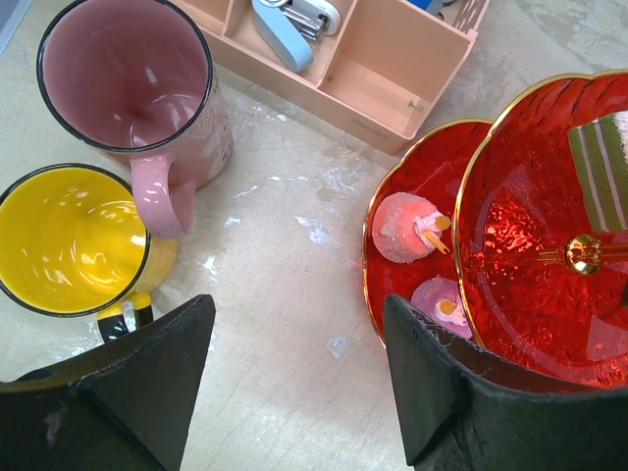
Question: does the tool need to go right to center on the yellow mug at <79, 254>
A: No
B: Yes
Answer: A

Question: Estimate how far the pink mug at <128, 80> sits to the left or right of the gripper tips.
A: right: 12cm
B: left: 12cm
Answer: B

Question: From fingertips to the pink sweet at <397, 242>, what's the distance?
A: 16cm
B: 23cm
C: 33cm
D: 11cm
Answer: A

